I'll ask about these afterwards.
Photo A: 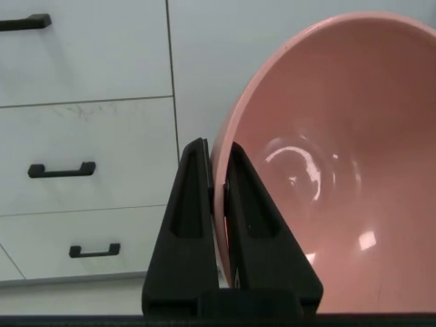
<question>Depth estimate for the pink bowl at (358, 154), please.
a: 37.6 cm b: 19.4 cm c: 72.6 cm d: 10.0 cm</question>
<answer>b</answer>
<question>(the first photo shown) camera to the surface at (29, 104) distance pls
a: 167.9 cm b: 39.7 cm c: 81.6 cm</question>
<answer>b</answer>
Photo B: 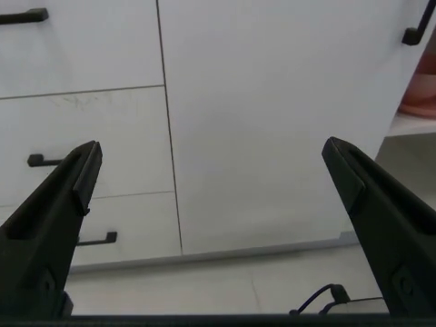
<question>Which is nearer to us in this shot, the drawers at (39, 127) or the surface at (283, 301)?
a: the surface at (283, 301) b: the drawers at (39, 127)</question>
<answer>b</answer>
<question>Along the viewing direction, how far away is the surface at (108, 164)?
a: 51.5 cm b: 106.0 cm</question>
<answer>a</answer>
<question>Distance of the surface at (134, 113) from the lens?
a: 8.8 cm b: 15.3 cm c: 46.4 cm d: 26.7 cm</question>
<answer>c</answer>
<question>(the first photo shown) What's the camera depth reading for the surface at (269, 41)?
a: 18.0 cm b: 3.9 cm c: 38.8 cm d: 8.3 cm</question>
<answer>c</answer>
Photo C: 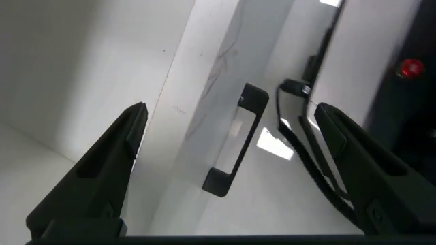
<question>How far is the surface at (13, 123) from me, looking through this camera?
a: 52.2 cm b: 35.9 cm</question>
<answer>b</answer>
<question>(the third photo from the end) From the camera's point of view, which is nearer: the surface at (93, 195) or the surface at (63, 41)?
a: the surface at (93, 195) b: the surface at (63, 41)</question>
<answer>b</answer>
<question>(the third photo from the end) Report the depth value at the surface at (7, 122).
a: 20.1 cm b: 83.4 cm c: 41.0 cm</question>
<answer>c</answer>
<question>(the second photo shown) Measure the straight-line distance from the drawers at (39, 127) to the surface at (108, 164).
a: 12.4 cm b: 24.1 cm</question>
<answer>a</answer>
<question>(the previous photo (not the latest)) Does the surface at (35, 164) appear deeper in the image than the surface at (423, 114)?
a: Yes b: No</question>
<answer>b</answer>
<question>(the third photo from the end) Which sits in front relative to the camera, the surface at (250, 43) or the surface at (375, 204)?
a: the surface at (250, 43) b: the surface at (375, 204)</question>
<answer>b</answer>
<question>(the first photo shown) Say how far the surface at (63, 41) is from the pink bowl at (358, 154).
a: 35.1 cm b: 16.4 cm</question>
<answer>a</answer>
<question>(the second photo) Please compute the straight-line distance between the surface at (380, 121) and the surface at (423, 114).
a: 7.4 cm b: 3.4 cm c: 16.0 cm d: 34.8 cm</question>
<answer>c</answer>
